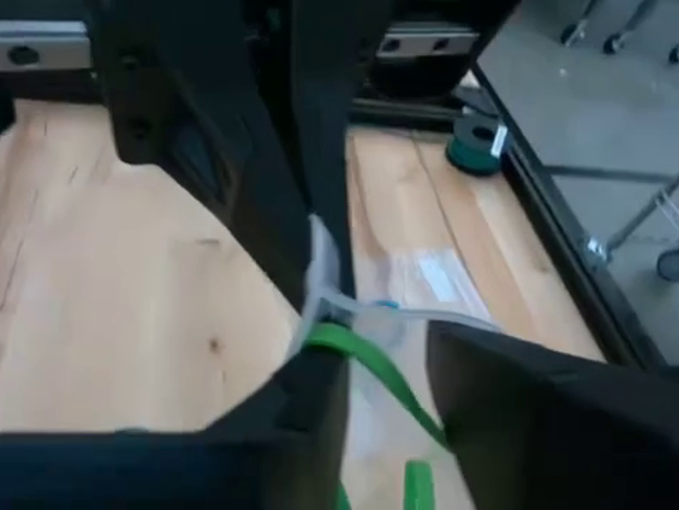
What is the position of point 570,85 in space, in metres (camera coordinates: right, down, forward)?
(1.228, -0.898, 2.410)

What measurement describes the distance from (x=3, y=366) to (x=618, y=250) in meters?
1.756

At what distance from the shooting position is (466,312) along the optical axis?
38.3 centimetres

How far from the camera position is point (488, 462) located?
2.86 inches

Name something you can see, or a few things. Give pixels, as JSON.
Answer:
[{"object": "green rubber band", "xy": [372, 366]}]

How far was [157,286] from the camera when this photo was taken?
0.336 metres

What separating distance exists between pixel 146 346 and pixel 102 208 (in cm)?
13.3

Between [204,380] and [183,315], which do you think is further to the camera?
[183,315]

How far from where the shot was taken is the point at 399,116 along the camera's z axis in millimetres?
523

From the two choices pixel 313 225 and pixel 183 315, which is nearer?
pixel 313 225

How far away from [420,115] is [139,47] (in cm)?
46.2

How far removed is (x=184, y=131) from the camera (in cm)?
12.5

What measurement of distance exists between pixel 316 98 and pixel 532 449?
8.5cm

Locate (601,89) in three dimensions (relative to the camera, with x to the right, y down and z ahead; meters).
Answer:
(1.423, -0.894, 2.456)

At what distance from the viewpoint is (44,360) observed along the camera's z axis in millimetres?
286

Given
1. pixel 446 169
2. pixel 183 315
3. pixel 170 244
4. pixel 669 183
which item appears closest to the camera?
pixel 183 315

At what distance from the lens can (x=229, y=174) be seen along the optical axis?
107 millimetres

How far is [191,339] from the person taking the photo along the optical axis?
316 mm
